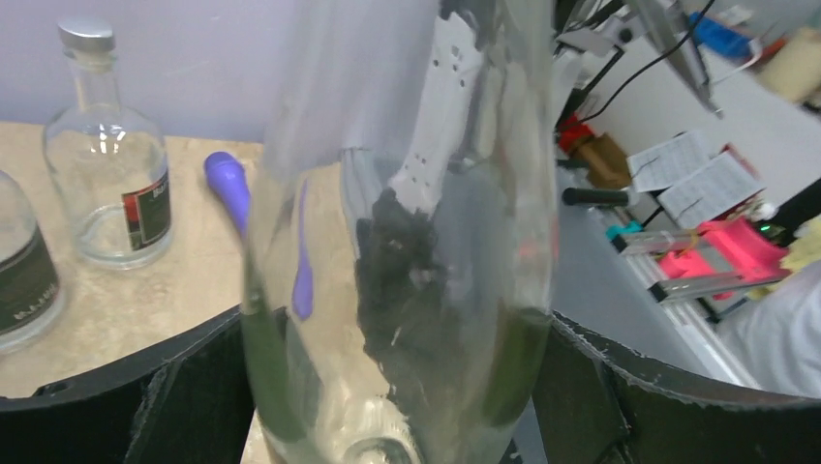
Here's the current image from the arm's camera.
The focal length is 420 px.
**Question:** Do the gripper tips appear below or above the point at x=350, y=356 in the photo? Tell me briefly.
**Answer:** In the photo, the gripper tips are above the point at x=350, y=356.

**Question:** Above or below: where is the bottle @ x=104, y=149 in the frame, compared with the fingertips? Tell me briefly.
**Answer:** The bottle @ x=104, y=149 appears above the fingertips in the frame.

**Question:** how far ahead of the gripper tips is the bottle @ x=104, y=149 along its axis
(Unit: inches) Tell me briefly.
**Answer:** Measured along the approach axis, the fingertips are short of the bottle @ x=104, y=149 by 8.3 inches.

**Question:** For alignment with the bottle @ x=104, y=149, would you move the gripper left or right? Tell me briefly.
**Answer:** In this image, the bottle @ x=104, y=149 sits on the gripper's left.

